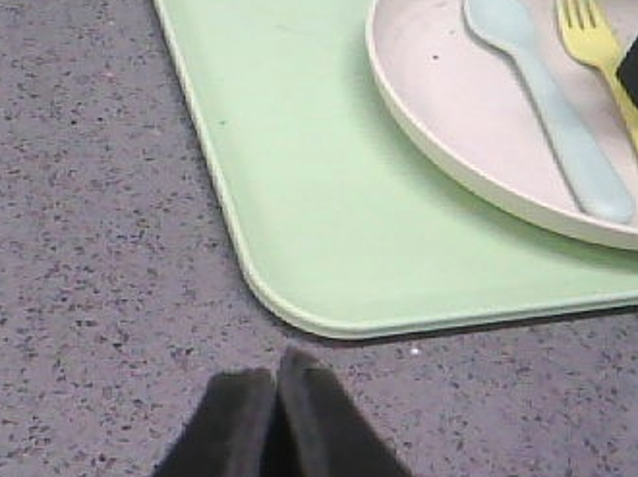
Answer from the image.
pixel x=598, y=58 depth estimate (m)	0.456
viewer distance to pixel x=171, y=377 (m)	0.297
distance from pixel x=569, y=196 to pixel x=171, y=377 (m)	0.184
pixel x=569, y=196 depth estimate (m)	0.389
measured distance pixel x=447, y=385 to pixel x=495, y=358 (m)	0.024
